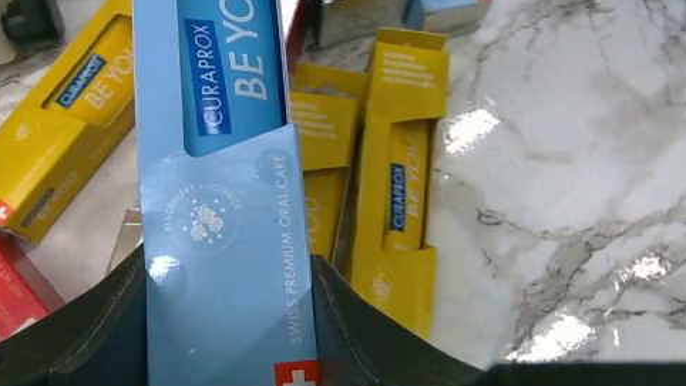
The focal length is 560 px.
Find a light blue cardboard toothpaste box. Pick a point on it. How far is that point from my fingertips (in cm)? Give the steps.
Where the fingertips would meet: at (239, 268), depth ≈ 14.9 cm
Light blue cardboard toothpaste box: at (232, 332), depth ≈ 11.8 cm
Forward = object depth - fingertip depth = 11.8 - 14.9 = -3.1 cm
Right of the fingertips ≈ 0.0 cm
Down from the fingertips ≈ 1.0 cm
Total distance = √(forward² + right² + down²) = √((-3.1)² + 0.0² + 1.0²) = 3.3 cm
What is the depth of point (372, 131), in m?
0.251
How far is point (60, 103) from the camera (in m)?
0.270
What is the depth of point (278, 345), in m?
0.118
